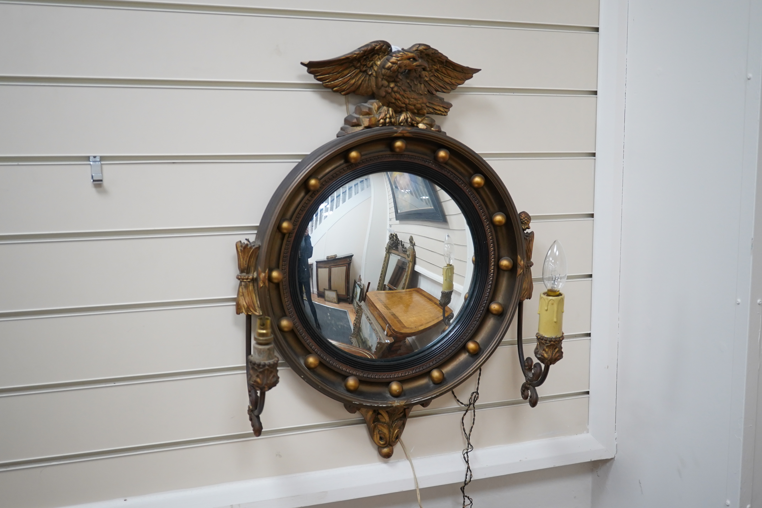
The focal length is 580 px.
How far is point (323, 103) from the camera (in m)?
0.83
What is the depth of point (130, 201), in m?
0.78
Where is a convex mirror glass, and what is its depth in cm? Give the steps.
Location: (385, 266)
Edge pixels: (348, 353), (420, 176)
Span in the image = √((420 − 348)² + (353 − 176)²) = 191 px
Physical span ≈ 27.2 cm
Depth = focal length × physical span ÷ span in the image = 580 × 27.2 ÷ 191 = 82.6 cm
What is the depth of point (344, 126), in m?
0.83
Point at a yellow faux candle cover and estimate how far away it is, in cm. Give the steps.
Location: (551, 315)
Edge pixels: (550, 336), (552, 296)
Span in the image = √((552 − 550)² + (336 − 296)²) = 40 px
Physical span ≈ 5.4 cm
Depth = focal length × physical span ÷ span in the image = 580 × 5.4 ÷ 40 = 78.3 cm
